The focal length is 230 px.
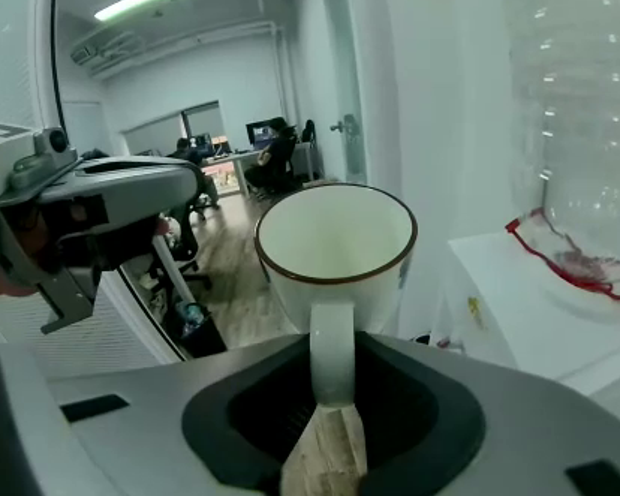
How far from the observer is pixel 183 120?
3.432m

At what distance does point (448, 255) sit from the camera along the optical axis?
350mm

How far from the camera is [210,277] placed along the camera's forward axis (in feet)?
6.309

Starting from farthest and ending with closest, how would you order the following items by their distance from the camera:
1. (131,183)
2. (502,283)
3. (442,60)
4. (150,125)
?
(150,125) > (442,60) > (502,283) > (131,183)

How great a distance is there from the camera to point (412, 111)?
19.56 inches

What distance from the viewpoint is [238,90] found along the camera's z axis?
3.259 m

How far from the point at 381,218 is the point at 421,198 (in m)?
0.602

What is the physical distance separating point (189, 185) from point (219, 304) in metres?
1.633

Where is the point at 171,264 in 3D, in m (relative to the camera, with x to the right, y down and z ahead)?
(-0.829, 0.111, 1.280)

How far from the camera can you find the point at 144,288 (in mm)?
1483

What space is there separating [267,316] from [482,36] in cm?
162.0

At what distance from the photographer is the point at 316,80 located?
2.110 meters

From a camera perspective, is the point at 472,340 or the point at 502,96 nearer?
the point at 472,340

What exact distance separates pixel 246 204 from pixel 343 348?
3588 mm

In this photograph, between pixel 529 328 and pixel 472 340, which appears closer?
pixel 529 328

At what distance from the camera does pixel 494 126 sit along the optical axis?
41.2cm

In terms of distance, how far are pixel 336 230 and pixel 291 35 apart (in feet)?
14.343

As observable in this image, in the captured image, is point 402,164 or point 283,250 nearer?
point 283,250

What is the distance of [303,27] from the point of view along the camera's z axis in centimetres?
208.0

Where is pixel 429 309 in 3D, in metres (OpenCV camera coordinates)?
(0.498, 0.272, 0.879)

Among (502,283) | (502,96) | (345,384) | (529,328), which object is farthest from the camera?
(502,96)

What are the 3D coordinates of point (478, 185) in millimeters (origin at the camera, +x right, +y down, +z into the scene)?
(493, -177, 541)

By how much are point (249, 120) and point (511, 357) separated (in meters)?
4.267
